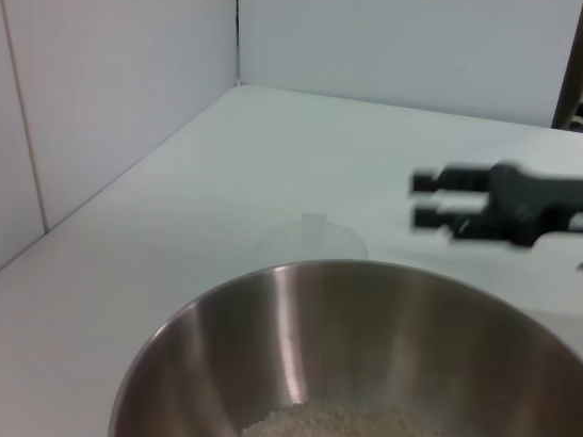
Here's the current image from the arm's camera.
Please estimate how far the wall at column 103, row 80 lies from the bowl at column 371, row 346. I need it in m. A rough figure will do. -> 0.35 metres.
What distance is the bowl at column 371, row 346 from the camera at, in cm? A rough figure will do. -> 39 centimetres.
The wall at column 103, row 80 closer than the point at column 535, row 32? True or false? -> True.
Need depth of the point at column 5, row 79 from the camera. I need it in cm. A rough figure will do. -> 47 centimetres.
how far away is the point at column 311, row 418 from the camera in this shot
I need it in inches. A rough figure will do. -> 15 inches.
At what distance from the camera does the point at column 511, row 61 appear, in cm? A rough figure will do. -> 75 centimetres.
